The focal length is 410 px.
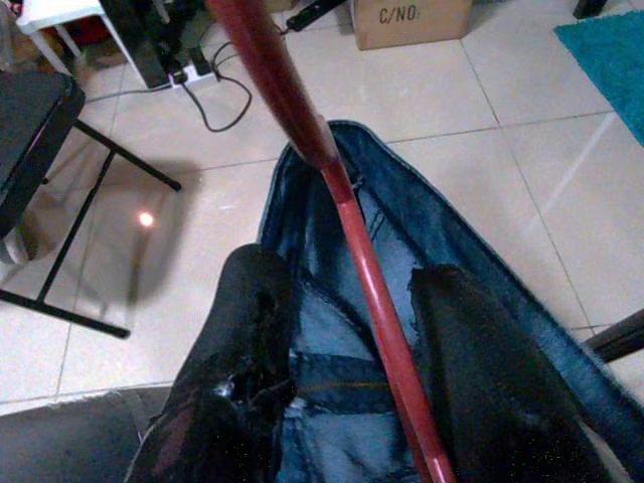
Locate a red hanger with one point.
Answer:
(342, 201)

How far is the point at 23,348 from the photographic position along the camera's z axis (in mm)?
896

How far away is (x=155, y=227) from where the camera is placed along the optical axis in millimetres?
1020

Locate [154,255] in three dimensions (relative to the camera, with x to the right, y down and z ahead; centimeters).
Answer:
(-39.1, 4.4, 98.4)

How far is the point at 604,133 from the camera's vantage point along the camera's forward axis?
1028 mm

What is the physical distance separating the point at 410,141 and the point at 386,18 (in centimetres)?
48.5

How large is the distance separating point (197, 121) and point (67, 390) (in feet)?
2.562

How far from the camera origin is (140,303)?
92.0cm

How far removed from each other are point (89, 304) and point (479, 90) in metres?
1.162

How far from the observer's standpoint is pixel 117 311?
922 mm

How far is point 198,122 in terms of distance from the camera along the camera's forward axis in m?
1.218

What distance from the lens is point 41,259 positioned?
1.051 m

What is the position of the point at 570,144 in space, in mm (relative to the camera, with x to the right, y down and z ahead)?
(644, -234, 1023)

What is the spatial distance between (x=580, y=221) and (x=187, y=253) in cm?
90.6

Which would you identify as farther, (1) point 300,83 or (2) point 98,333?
(2) point 98,333

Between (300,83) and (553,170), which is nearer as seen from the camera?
(300,83)

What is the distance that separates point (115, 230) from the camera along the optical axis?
3.424 feet

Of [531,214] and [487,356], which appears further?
[531,214]
